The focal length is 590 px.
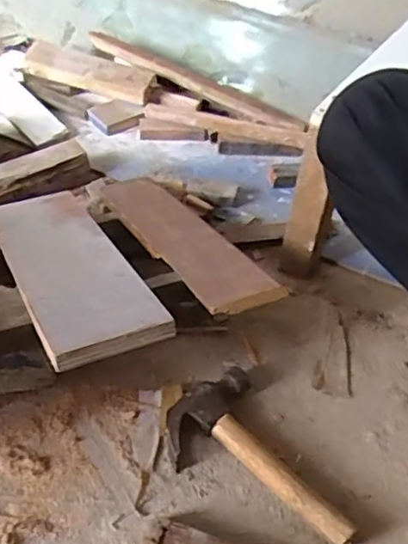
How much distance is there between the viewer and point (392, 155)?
0.475 metres

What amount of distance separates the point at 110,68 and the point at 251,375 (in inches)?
22.89

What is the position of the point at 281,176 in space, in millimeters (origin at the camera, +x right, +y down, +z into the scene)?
(109, -129, 874)

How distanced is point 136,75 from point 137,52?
57mm

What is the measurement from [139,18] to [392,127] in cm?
71.2

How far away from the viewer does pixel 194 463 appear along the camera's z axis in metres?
0.575

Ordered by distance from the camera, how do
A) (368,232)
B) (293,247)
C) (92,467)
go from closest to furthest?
(368,232) < (92,467) < (293,247)

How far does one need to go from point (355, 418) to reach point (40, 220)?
1.449 ft

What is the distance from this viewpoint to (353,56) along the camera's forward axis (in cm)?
98.8

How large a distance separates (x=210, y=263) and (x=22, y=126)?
0.487m

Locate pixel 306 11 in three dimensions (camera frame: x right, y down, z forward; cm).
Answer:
(16.0, -40.1, 101.5)

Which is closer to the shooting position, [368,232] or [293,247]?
[368,232]

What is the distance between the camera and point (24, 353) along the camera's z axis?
58.0 centimetres

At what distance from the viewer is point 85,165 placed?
0.853 m

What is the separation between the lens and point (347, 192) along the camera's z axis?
0.491 metres

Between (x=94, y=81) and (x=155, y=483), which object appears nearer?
(x=155, y=483)

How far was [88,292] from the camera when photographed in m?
0.572

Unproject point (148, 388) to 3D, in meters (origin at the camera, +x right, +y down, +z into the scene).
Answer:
(-0.062, 0.132, 0.642)

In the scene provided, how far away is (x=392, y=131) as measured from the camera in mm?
482

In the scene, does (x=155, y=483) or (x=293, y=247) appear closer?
(x=155, y=483)

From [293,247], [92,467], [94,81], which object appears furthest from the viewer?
[94,81]

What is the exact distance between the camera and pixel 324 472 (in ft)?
1.888

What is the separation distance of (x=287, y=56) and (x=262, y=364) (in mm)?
562
